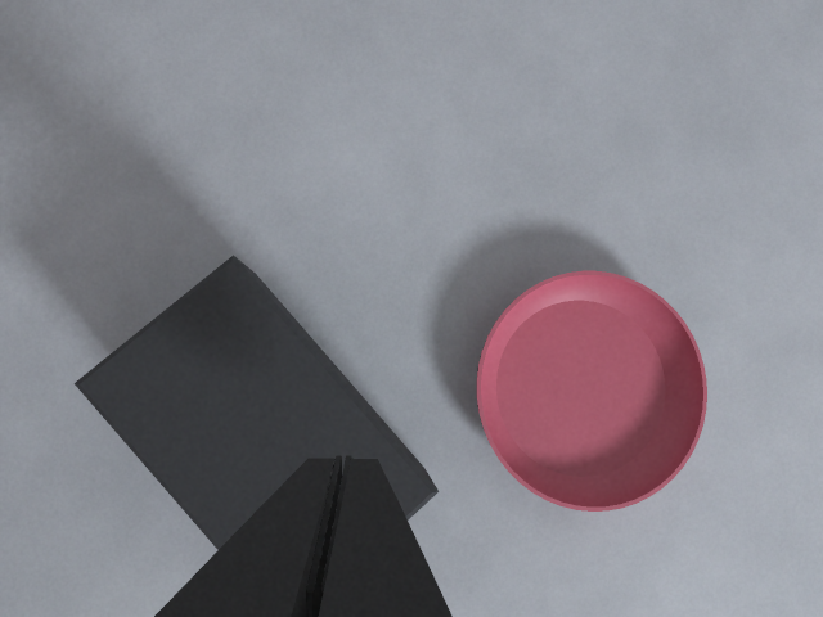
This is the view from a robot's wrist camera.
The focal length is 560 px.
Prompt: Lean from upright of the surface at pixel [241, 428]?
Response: 90 deg

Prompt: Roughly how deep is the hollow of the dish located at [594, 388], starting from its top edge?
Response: 0.9 centimeters

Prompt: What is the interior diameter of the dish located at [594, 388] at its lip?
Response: 6.9 centimeters

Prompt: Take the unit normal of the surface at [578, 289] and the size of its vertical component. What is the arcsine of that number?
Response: 47 deg

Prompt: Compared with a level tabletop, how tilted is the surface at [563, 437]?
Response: 0 deg

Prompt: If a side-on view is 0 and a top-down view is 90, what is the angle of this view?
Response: 82 deg

